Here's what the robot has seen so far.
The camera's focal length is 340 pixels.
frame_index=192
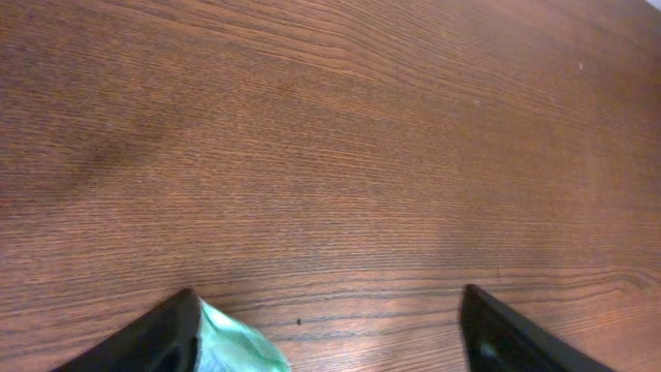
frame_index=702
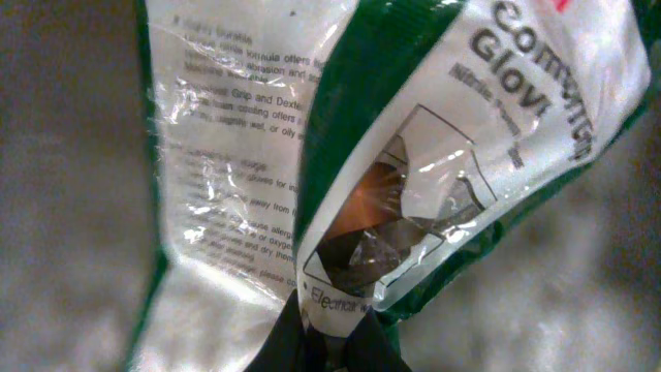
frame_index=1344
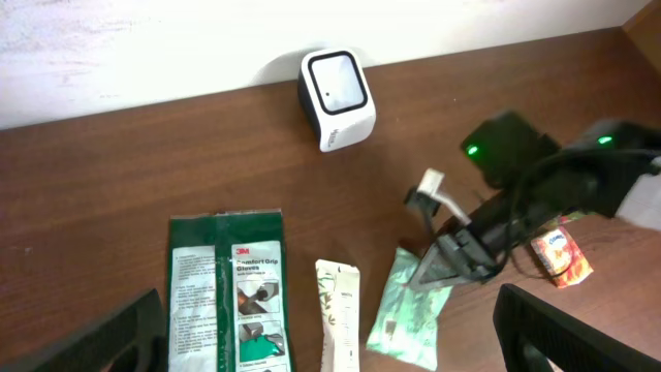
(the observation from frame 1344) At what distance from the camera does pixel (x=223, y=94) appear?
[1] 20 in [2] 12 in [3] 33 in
1
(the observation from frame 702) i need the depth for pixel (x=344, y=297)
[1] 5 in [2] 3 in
2
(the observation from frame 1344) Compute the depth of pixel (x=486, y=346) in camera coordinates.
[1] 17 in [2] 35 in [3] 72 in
1
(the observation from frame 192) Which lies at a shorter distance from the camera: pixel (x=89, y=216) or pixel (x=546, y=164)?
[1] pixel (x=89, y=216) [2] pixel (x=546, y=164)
1
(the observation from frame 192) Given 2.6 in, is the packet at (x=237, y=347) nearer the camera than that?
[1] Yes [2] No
2
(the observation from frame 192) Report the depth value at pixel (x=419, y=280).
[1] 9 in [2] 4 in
1
